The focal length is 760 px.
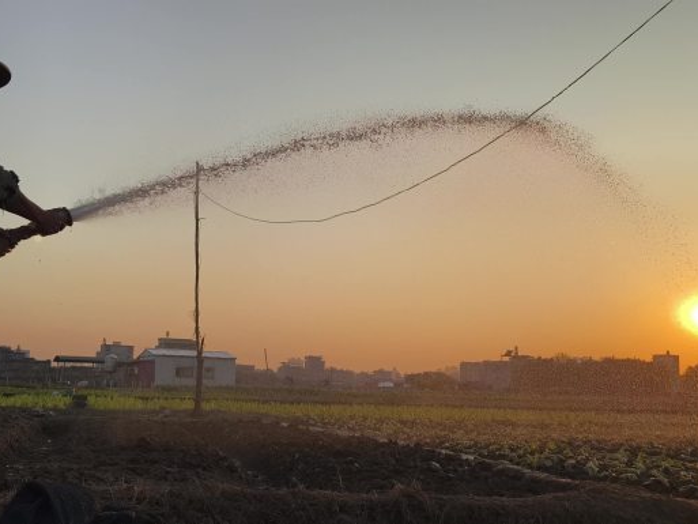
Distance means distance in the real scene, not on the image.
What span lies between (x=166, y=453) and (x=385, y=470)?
2.75 metres

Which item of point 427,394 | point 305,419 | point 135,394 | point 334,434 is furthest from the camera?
point 427,394

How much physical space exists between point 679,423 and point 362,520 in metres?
34.5

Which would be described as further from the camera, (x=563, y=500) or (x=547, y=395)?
(x=547, y=395)

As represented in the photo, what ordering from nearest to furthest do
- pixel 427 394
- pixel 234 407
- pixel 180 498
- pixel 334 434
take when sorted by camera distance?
pixel 180 498
pixel 334 434
pixel 234 407
pixel 427 394

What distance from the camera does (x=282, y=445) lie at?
13.4 m

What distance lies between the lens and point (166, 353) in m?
69.4

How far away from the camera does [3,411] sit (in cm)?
1814

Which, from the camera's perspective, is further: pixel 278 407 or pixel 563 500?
pixel 278 407

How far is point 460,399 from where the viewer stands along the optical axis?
190 feet

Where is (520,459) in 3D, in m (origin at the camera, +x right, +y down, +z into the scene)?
(2.71, 3.13, 12.22)

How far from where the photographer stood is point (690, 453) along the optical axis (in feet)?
48.1

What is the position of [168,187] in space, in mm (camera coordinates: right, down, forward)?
(-2291, -947, 9602)

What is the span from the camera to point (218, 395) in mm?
46301

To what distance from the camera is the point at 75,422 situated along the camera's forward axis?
17.3 meters

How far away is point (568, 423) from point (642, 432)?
465 cm

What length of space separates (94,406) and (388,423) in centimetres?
1061

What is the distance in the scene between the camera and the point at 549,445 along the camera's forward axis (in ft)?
49.5

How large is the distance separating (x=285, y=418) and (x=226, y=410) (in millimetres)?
4897

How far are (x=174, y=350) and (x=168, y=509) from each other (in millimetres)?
71600

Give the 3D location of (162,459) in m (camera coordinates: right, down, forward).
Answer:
(-2.12, 2.25, 8.64)

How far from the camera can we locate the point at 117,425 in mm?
15957

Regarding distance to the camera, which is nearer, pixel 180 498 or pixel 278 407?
pixel 180 498
